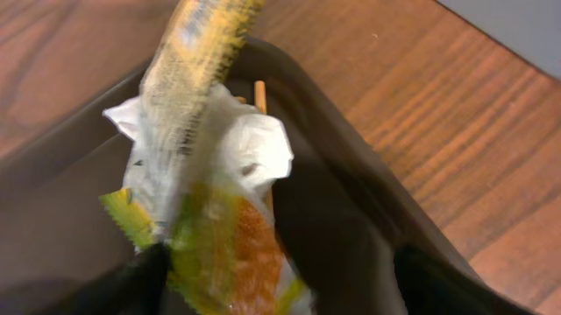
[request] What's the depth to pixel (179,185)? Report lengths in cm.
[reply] roughly 8.4 cm
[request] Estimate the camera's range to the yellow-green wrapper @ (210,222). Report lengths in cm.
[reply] roughly 8.3 cm
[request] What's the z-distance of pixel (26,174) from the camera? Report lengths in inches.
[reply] roughly 5.5 in
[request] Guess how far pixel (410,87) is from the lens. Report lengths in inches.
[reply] roughly 5.1 in
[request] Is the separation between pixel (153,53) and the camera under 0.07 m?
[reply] no
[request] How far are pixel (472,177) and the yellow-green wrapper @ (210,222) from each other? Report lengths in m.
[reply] roughly 0.105 m
